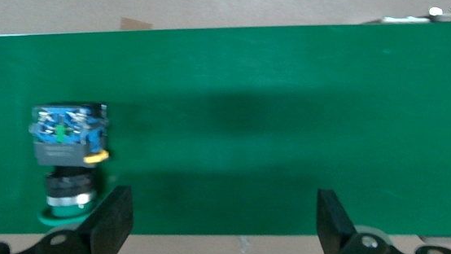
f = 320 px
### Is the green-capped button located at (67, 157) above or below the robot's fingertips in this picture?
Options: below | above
above

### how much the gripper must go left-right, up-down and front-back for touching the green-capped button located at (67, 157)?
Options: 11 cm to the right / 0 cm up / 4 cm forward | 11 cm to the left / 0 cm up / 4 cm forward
11 cm to the left / 0 cm up / 4 cm forward

